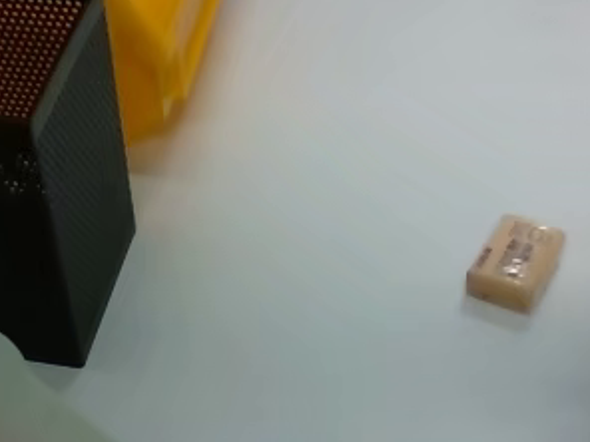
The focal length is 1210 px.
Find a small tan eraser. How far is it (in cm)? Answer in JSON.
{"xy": [511, 275], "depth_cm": 40.5}
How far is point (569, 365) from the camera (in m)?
0.393
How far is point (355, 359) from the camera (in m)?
0.405
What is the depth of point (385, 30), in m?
0.522
